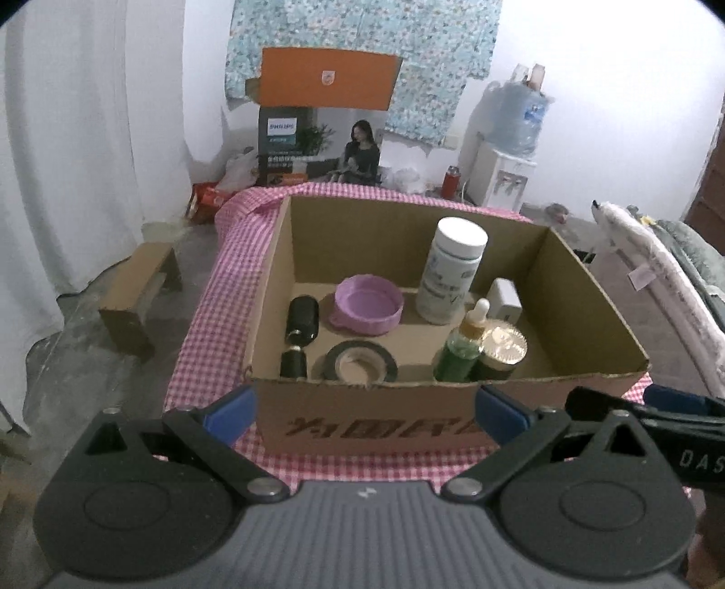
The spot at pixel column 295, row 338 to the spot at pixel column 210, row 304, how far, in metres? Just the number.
0.107

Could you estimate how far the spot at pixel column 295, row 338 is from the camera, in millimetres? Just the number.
336

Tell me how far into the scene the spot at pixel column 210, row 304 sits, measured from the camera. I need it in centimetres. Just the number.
34.9

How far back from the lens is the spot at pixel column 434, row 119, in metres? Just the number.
1.584

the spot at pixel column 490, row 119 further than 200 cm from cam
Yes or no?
No

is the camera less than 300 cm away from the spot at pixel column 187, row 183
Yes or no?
Yes

